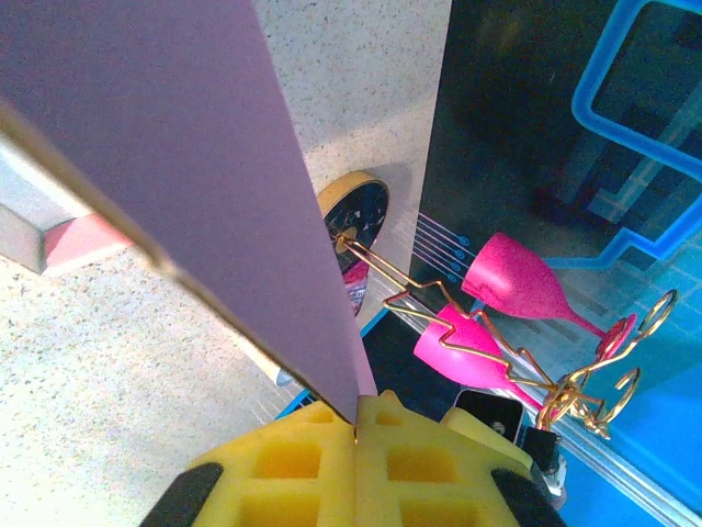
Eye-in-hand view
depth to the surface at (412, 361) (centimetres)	87.0
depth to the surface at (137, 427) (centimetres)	42.9
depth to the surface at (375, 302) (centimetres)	79.3
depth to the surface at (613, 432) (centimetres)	71.1
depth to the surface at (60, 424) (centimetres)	33.9
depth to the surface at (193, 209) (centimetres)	4.3
